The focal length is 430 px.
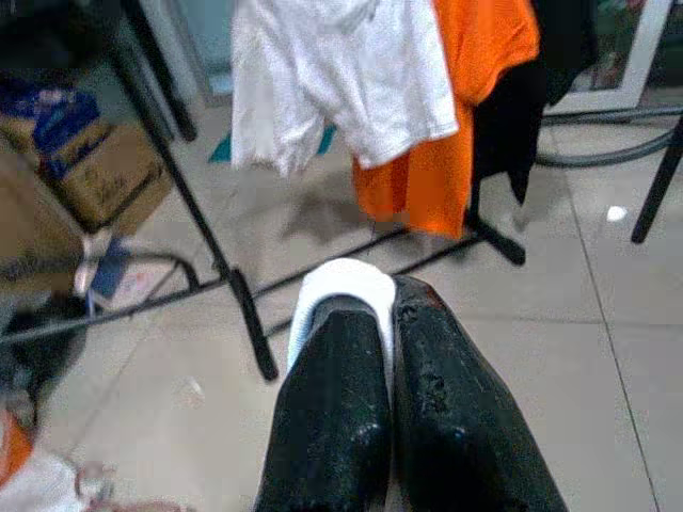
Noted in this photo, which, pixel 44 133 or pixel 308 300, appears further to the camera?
pixel 44 133

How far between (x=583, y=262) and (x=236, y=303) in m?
0.866

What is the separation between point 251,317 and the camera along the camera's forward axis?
1.028 metres

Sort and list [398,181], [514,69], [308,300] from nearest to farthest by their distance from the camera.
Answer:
[308,300] < [514,69] < [398,181]

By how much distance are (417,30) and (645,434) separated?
78.7 centimetres

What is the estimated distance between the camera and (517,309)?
0.970 m

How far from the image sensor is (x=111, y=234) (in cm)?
125.8

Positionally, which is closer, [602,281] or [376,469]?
[376,469]

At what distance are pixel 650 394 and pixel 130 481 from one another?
39.89 inches

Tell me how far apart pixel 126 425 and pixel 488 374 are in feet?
3.481

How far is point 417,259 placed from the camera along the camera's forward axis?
110.7cm

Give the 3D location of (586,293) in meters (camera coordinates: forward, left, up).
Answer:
(0.976, -0.554, -0.096)

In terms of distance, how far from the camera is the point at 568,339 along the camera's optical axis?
90.3 cm

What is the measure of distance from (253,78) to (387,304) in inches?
32.55

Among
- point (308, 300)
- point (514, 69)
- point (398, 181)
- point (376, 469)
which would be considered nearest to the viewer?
point (376, 469)

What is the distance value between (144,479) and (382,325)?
3.179 feet

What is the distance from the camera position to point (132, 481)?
2.780 ft

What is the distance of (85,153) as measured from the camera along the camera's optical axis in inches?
50.83

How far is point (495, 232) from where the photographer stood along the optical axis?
1.081 metres

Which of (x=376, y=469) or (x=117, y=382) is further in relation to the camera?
(x=117, y=382)

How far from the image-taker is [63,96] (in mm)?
1229

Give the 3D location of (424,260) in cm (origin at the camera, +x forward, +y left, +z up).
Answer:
(109.5, -20.8, -2.3)

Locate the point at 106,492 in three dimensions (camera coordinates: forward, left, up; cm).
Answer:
(83.7, 45.9, -46.8)
